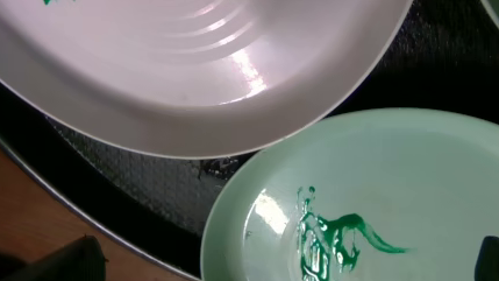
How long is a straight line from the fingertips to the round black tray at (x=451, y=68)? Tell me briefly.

The distance from the fingertips to the round black tray at (x=451, y=68) is 4.1 in.

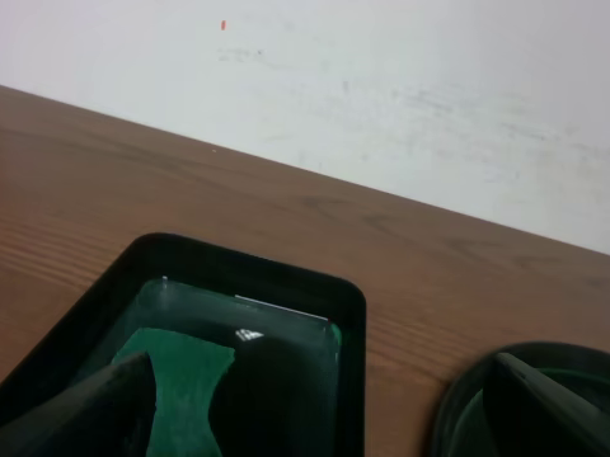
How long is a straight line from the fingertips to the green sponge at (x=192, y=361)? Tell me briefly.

The distance from the fingertips to the green sponge at (x=192, y=361) is 8.1 in.

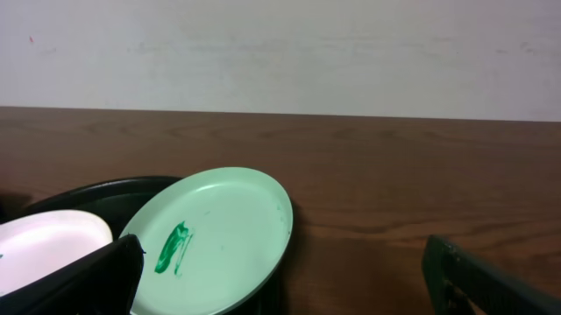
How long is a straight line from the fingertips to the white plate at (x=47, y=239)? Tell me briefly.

The distance from the fingertips to the white plate at (x=47, y=239) is 13.9 in.

